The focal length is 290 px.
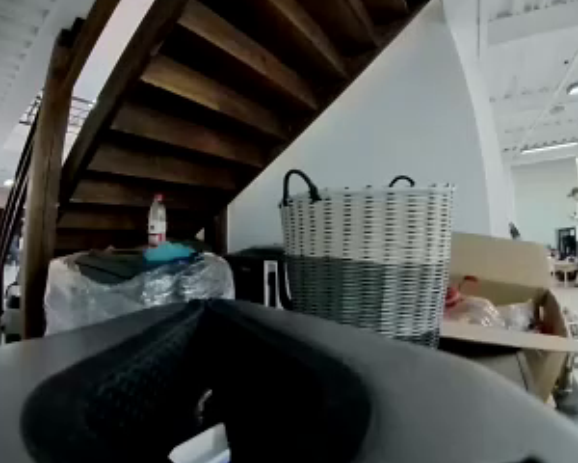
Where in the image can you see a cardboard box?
[513, 276]

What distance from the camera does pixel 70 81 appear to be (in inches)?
45.36

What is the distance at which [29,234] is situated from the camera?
1.145 m

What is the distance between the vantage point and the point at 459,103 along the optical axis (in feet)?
5.216

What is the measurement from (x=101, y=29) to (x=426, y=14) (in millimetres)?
1931

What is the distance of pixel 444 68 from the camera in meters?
1.576

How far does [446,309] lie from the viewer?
1074 millimetres

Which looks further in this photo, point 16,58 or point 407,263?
point 16,58

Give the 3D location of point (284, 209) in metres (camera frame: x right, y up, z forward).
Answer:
(-0.011, 0.054, 0.735)

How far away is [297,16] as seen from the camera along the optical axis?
1.162m

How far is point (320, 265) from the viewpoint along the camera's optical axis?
24.39 inches

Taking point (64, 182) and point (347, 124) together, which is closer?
point (64, 182)

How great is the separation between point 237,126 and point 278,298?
1.019 m

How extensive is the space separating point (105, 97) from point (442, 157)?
6.055 feet

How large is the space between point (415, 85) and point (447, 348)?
4.927 feet

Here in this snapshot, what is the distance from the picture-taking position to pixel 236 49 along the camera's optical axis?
3.642 ft

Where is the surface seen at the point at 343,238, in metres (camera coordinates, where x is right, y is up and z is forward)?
(0.105, -0.014, 0.581)

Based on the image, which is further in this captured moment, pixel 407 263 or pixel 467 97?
pixel 467 97
